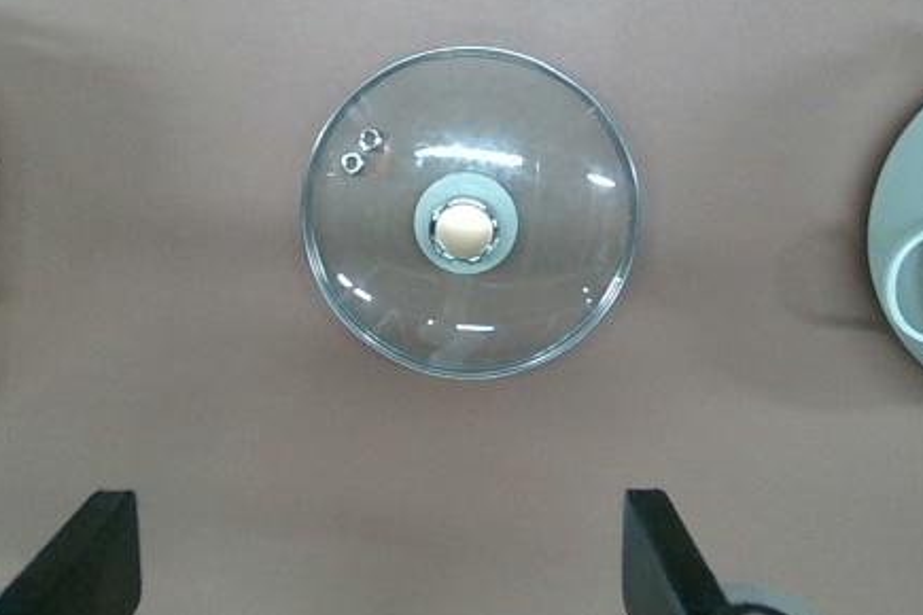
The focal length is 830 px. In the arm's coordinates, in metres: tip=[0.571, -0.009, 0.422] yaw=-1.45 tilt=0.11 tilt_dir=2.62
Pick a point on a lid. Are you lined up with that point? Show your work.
Lid: pixel (474, 200)
Going straight down, the gripper lands at: (458, 184)
Error right in the image ≈ 0.011 m
Error up in the image ≈ -0.009 m
Image right, in the arm's axes = (cos(yaw), sin(yaw)) = (cos(-1.45), sin(-1.45)) = (0.121, -0.993)
Image up, in the arm's axes = (-sin(yaw), cos(yaw)) = (0.993, 0.121)
Move = error right · image right + error up · image up = 0.011 · (0.121, -0.993) + (-0.009) · (0.993, 0.121) = (-0.008, -0.012) m
Goal = tip + move = (0.571, -0.009) + (-0.008, -0.012) = (0.563, -0.021) m
Distance to move = √((-0.008)² + (-0.012)²) = 0.014 m
Lined up (within 0.02 m)? 0.014 < 0.02, so yes
